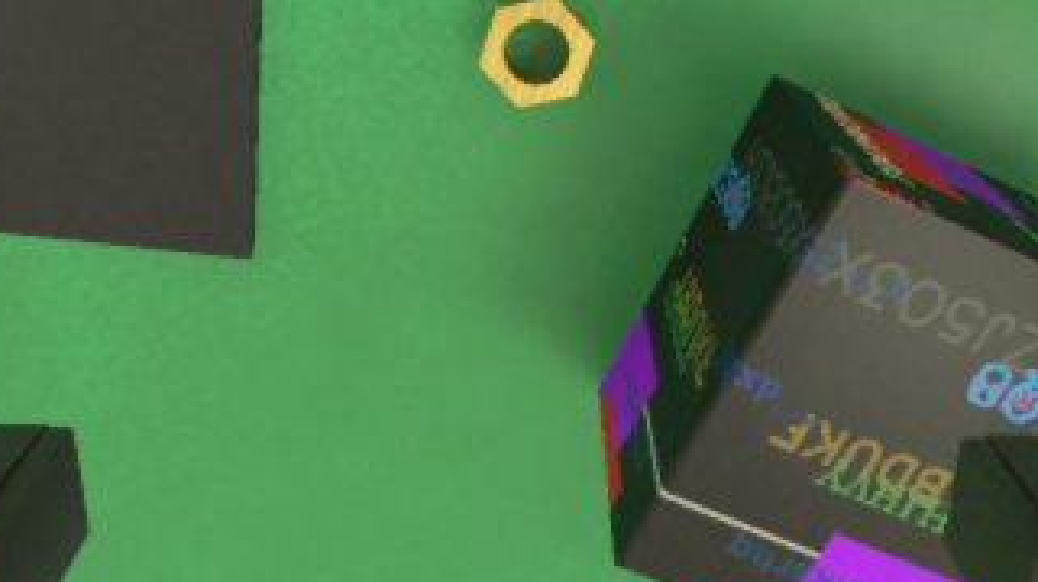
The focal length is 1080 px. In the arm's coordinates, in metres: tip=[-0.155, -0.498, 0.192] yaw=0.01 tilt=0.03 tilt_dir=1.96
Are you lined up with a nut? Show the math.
Nut: pixel (551, 79)
Spot straight below the gripper: (533, 101)
Gap right in the picture ≈ 0.004 m
Gap up in the picture ≈ 0.007 m
Picture right, in the arm's axes = (cos(yaw), sin(yaw)) = (cos(0.01), sin(0.01)) = (1.000, 0.010)
Picture up, in the arm's axes = (-sin(yaw), cos(yaw)) = (-0.010, 1.000)
Move = gap right × picture right + gap up × picture up = 0.004 × (1.000, 0.010) + 0.007 × (-0.010, 1.000) = (0.004, 0.007) m
New position = tip + move = (-0.155, -0.498) + (0.004, 0.007) = (-0.151, -0.491) m
Length of the move = √(0.004² + 0.007²) = 0.008 m
Lined up (within 0.02 m)? 0.008 < 0.02, so yes
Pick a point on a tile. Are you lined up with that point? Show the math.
Tile: pixel (98, 92)
Spot straight below the gripper: (533, 101)
Gap right in the picture ≈ -0.085 m
Gap up in the picture ≈ 0.001 m
Picture right, in the arm's axes = (cos(yaw), sin(yaw)) = (cos(0.01), sin(0.01)) = (1.000, 0.010)
Picture up, in the arm's axes = (-sin(yaw), cos(yaw)) = (-0.010, 1.000)
Move = gap right × picture right + gap up × picture up = -0.085 × (1.000, 0.010) + 0.001 × (-0.010, 1.000) = (-0.085, 0.000) m
New position = tip + move = (-0.155, -0.498) + (-0.085, 0.000) = (-0.240, -0.498) m
Length of the move = √((-0.085)² + 0.000²) = 0.085 m
Lined up (within 0.02 m)? 0.085 ≥ 0.02, so no
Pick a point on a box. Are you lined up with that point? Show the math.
Box: pixel (945, 331)
Spot straight below the gripper: (533, 101)
Gap right in the picture ≈ 0.066 m
Gap up in the picture ≈ -0.019 m
Picture right, in the arm's axes = (cos(yaw), sin(yaw)) = (cos(0.01), sin(0.01)) = (1.000, 0.010)
Picture up, in the arm's axes = (-sin(yaw), cos(yaw)) = (-0.010, 1.000)
Move = gap right × picture right + gap up × picture up = 0.066 × (1.000, 0.010) + (-0.019) × (-0.010, 1.000) = (0.066, -0.018) m
New position = tip + move = (-0.155, -0.498) + (0.066, -0.018) = (-0.089, -0.516) m
Length of the move = √(0.066² + (-0.018)²) = 0.068 m
Lined up (within 0.02 m)? 0.068 ≥ 0.02, so no
